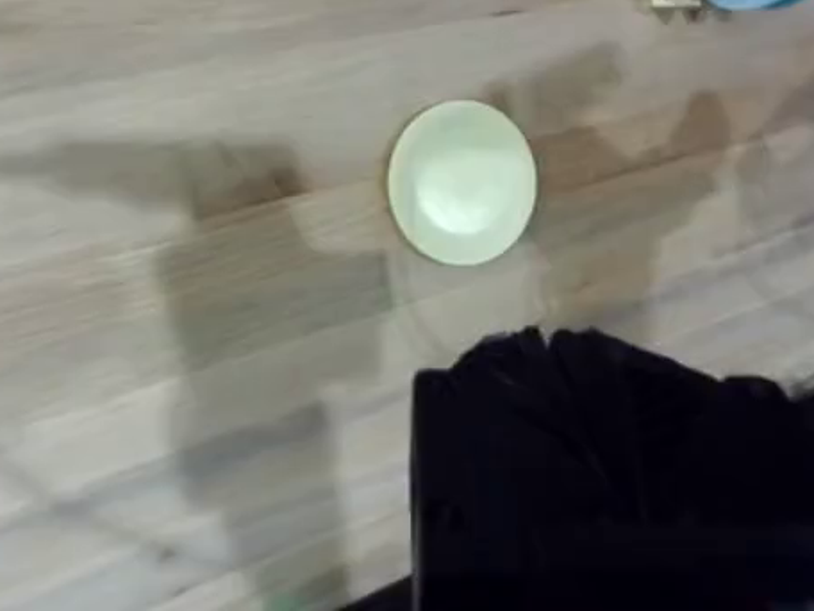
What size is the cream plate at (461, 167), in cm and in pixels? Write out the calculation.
Physical size ≈ 11.6 cm
Edge pixels: (462, 100), (462, 265)
Apparent size = 265 - 100 = 165 px
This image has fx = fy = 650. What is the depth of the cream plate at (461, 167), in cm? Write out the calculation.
Distance from the camera = focal length * physical size / apparent size = 650 * 11.6 / 165 = 45.7 cm
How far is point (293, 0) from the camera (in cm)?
41.7
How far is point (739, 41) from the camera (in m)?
0.54
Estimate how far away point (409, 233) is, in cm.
45.6
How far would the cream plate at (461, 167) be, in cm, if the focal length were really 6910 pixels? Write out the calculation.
Distance from the camera = focal length * physical size / apparent size = 6910 * 11.6 / 165 = 485.8 cm
